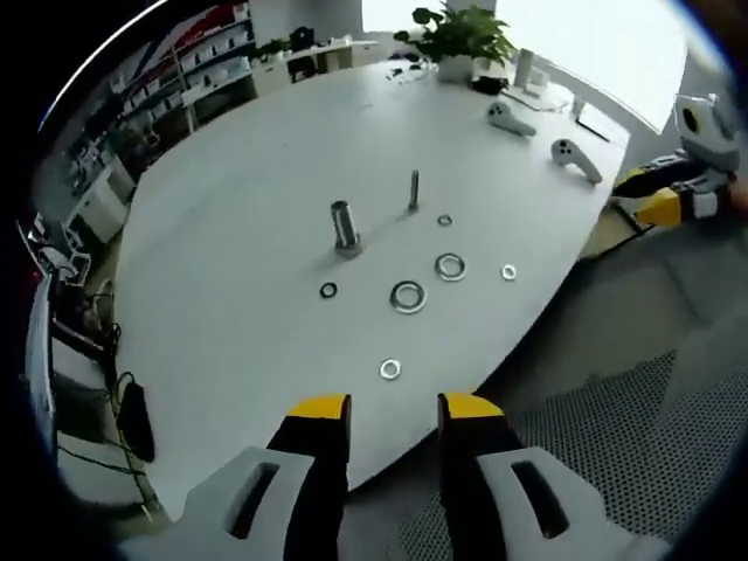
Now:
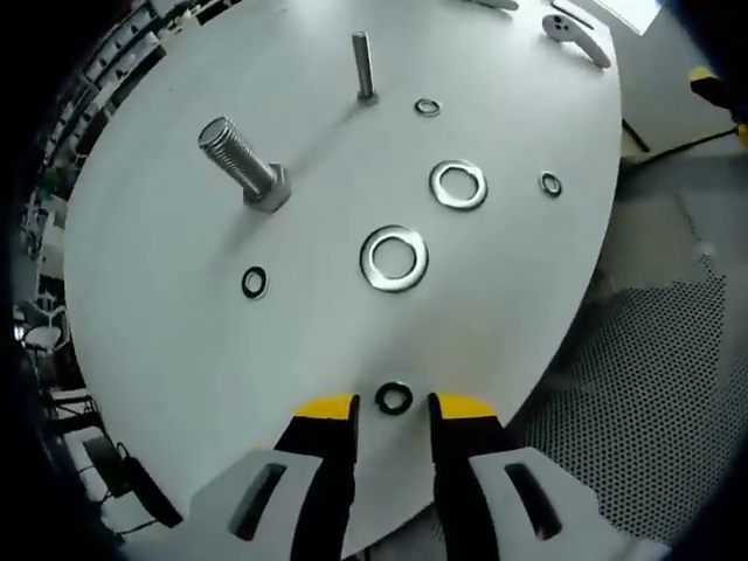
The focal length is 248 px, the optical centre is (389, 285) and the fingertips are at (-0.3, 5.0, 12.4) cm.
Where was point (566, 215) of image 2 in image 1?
[515, 292]
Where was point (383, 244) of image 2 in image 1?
[405, 289]
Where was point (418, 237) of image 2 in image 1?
[423, 290]
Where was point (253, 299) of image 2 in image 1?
[325, 299]
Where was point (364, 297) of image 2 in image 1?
[387, 312]
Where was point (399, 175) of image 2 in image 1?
[421, 256]
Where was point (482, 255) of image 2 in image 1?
[455, 305]
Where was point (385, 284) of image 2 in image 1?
[400, 308]
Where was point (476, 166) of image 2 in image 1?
[464, 259]
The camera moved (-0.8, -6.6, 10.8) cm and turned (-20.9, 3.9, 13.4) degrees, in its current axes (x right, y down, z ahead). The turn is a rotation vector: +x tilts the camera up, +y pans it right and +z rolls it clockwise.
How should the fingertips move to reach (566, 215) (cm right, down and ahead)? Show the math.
In image 1: (515, 292)
Lens distortion: too large to triangulate
Depth by eye ~ 13.3 cm
Right of the camera ~ 12.1 cm
Down from the camera ~ -4.8 cm
From the fingertips = (right, down, depth) - fingertips = (12.1, -4.8, 13.3) - (-0.3, 5.0, 12.4) = (12.4, -9.8, 0.9) cm
If I closed now, would that point be between the fingertips? no
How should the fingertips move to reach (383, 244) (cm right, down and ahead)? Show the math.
In image 1: (405, 289)
Lens distortion: small
Corrected for the turn = (405, 289) rotated by (20.9, -3.9, -13.4) degrees = (378, 194)
Shift in y = 194 - 244 = -50 px
Pixels from centre = 194 - 285 = -91 px
Depth = (focal length * move down - pixels from centre * move ahead) / shift = (248 * (-6.6) - (-91) * 10.8) / (-50) = (-1636.8 - (-982.8)) / (-50) = -654 / (-50) = 13.1 cm
Right of the camera = (x - centre x) * depth / focal length = (383 - 389) * 13.1 / 248 = -0.3 cm
Down from the camera = (y - centre y) * depth / focal length = (244 - 285) * 13.1 / 248 = -2.2 cm
From the fingertips = (right, down, depth) - fingertips = (-0.3, -2.2, 13.1) - (-0.3, 5.0, 12.4) = (0.0, -7.2, 0.7) cm
If I closed now, would that point be between the fingertips? no
